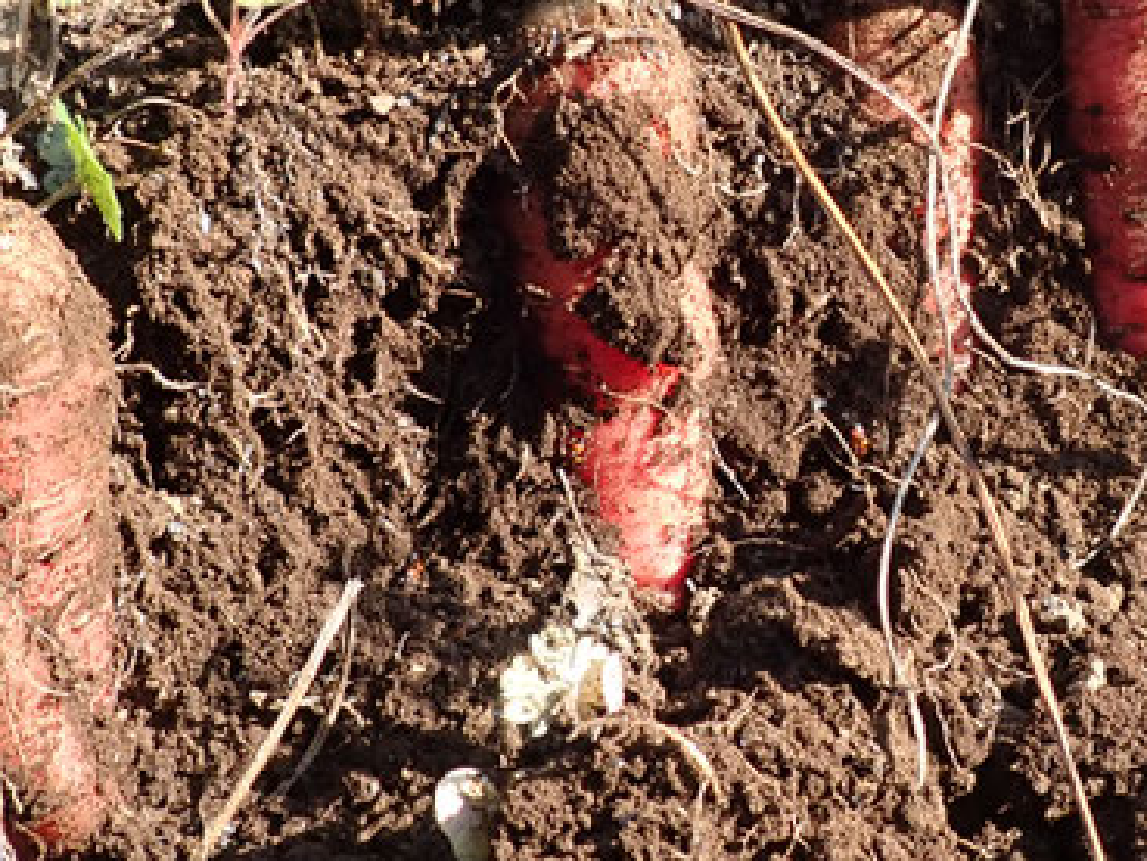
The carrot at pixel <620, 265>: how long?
5.0in
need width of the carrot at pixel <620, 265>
1.6in
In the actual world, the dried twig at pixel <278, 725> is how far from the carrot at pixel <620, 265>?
4.5in
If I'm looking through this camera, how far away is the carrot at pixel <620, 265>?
17.6in
